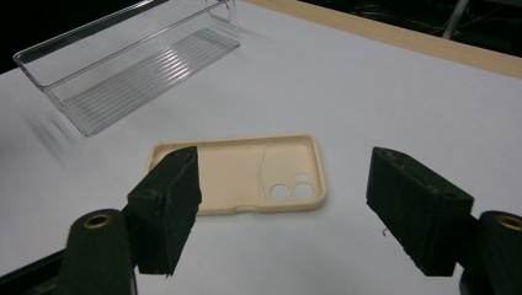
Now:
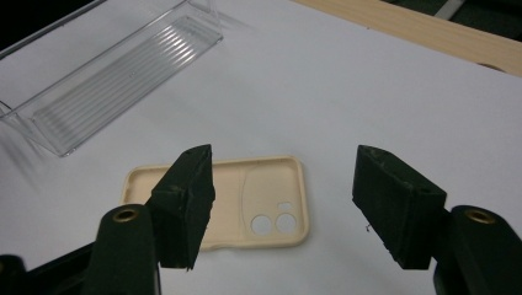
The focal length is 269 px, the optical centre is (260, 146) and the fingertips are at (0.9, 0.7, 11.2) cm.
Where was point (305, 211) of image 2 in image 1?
[322, 180]
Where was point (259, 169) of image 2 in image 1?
[276, 146]
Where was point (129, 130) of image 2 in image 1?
[153, 115]
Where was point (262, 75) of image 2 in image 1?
[277, 74]
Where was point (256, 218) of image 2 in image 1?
[275, 186]
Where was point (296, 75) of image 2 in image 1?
[308, 75]
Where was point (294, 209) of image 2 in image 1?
[311, 179]
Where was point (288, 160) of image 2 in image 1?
[304, 138]
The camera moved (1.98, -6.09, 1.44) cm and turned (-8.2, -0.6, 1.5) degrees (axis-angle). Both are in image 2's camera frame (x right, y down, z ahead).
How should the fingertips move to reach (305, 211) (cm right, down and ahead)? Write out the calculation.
Match in image 1: (322, 180)
Lens distortion: small
Corrected for the turn = (322, 180) rotated by (8.2, 0.6, -1.5) degrees = (325, 140)
Disparity in y = 140 - 211 = -71 px
Pixels from centre = 140 - 146 = -6 px
Depth = (focal length × move down - pixels from centre × move ahead) / disparity = (269 × (-6.09) - (-6) × 1.44) / (-71) = (-1638.21 - (-8.64)) / (-71) = -1629.57 / (-71) = 23.0 cm
Right of the camera = (x - centre x) × depth / focal length = (305 - 260) × 23.0 / 269 = 3.8 cm
Down from the camera = (y - centre y) × depth / focal length = (211 - 146) × 23.0 / 269 = 5.6 cm
Offset = (right, down, depth) - fingertips = (3.8, 5.6, 23.0) - (0.9, 0.7, 11.2) = (2.9, 4.9, 11.8) cm
Between the fingers? no
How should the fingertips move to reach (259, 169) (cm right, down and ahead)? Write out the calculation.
Match in image 1: (276, 146)
Lens distortion: small
Corrected for the turn = (276, 146) rotated by (8.2, 0.6, -1.5) degrees = (279, 107)
Disparity in y = 107 - 169 = -62 px
Pixels from centre = 107 - 146 = -39 px
Depth = (focal length × move down - pixels from centre × move ahead) / disparity = (269 × (-6.09) - (-39) × 1.44) / (-62) = (-1638.21 - (-56.16)) / (-62) = -1582.05 / (-62) = 25.5 cm
Right of the camera = (x - centre x) × depth / focal length = (259 - 260) × 25.5 / 269 = -0.1 cm
Down from the camera = (y - centre y) × depth / focal length = (169 - 146) × 25.5 / 269 = 2.2 cm
Offset = (right, down, depth) - fingertips = (-0.1, 2.2, 25.5) - (0.9, 0.7, 11.2) = (-1.0, 1.5, 14.3) cm
Between the fingers? no
